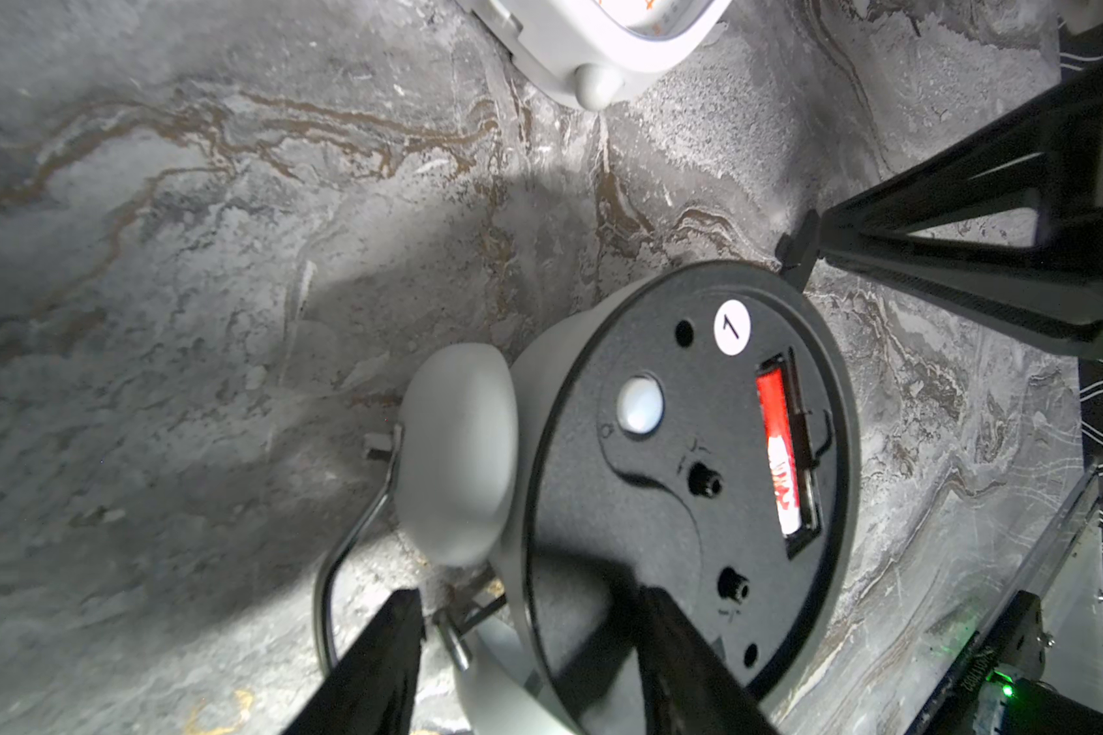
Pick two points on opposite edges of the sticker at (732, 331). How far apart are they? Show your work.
Physical size ~ 1.3 cm
Endpoints: (732, 299), (732, 355)
Size in pixels = 355 - 299 = 56 px
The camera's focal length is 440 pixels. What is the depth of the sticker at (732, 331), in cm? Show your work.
Depth = focal length * physical size / size in pixels = 440 * 1.3 / 56 = 10.2 cm
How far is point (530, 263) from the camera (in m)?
0.136
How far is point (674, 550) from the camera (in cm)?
9.8
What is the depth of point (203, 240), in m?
0.099
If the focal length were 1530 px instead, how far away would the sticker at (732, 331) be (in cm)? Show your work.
Depth = focal length * physical size / size in pixels = 1530 * 1.3 / 56 = 35.5 cm
